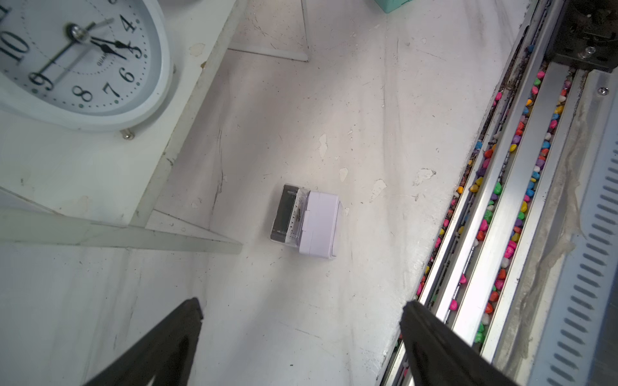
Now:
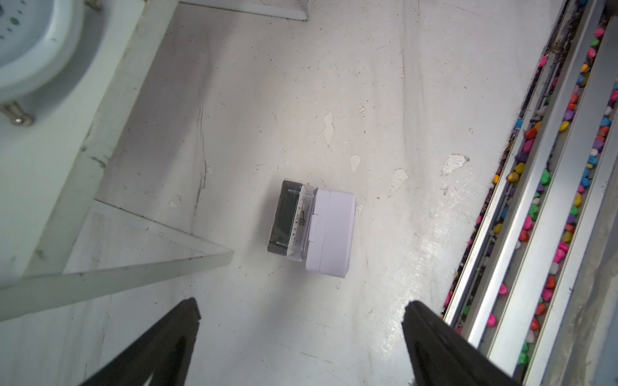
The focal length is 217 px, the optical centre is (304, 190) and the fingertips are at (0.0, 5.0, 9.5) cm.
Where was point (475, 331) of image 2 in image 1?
[439, 314]
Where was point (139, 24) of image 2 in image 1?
[198, 81]
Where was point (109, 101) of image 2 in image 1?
[179, 126]
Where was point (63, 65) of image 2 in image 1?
[158, 107]
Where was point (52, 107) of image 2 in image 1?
[145, 129]
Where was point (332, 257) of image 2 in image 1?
[319, 243]
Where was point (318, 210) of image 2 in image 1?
[310, 207]
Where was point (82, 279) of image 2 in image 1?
[153, 234]
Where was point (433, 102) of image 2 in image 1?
[407, 127]
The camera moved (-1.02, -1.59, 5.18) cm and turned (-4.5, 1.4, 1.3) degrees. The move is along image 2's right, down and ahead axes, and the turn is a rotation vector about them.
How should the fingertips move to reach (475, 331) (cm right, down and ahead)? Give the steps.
In image 1: (439, 314)
Lens distortion: small
Without the rotation = (439, 314) rotated by (4.5, -1.4, -1.3) degrees = (429, 288)
Disparity in x = 429 − 475 = -46 px
Pixels from centre = 429 − 304 = 125 px
Depth = (focal length × move right − pixels from centre × move ahead) ÷ disparity = (217 × (-1.02) − 125 × 5.18) ÷ (-46) = (-221.34 − 647.5) ÷ (-46) = -868.84 ÷ (-46) = 18.9 cm
Right of the camera ≈ 14.9 cm
Down from the camera ≈ 11.5 cm
From the fingertips = (right, down, depth) − fingertips = (14.9, 11.5, 18.9) − (0.0, 5.0, 9.5) = (14.9, 6.5, 9.4) cm
Between the fingers? no
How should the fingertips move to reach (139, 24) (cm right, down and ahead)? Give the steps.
In image 1: (198, 81)
Lens distortion: small
Without the rotation = (198, 81) rotated by (4.5, -1.4, -1.3) degrees = (184, 60)
Disparity in x = 184 − 139 = 45 px
Pixels from centre = 184 − 304 = -120 px
Depth = (focal length × move right − pixels from centre × move ahead) ÷ disparity = (217 × (-1.02) − (-120) × 5.18) ÷ 45 = (-221.34 − (-621.6)) ÷ 45 = 400.26 ÷ 45 = 8.9 cm
Right of the camera ≈ -6.8 cm
Down from the camera ≈ -6.4 cm
From the fingertips = (right, down, depth) − fingertips = (-6.8, -6.4, 8.9) − (0.0, 5.0, 9.5) = (-6.8, -11.4, -0.6) cm
Between the fingers? no
